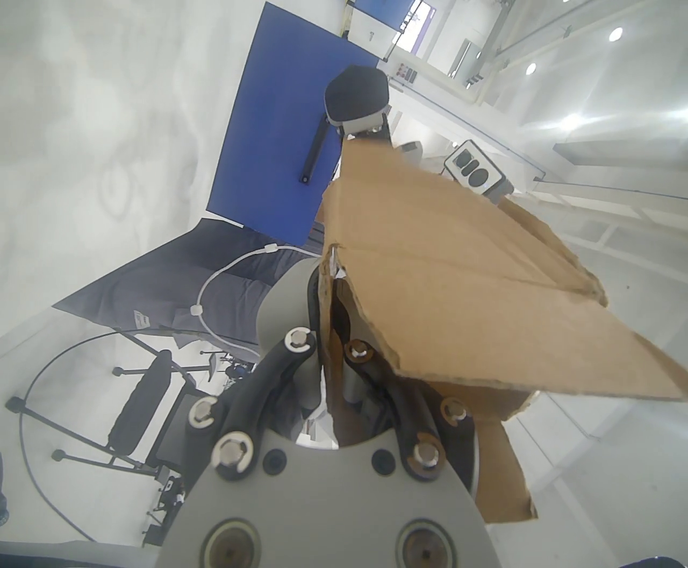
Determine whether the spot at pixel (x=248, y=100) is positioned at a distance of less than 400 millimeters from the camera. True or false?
false
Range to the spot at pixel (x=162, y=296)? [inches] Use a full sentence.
Relative to the camera, the spot at pixel (x=162, y=296) sits at a depth of 25.6 inches.
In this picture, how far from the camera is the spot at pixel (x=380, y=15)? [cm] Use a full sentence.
The distance between the lens and the spot at pixel (x=380, y=15) is 394.7 centimeters.
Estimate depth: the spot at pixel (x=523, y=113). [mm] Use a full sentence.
The spot at pixel (x=523, y=113) sits 4868 millimeters from the camera.
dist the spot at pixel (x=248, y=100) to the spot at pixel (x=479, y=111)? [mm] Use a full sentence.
Between the spot at pixel (x=248, y=100) and the spot at pixel (x=479, y=111), the distance is 6342 millimeters.
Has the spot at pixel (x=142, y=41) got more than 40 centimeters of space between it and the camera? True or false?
false
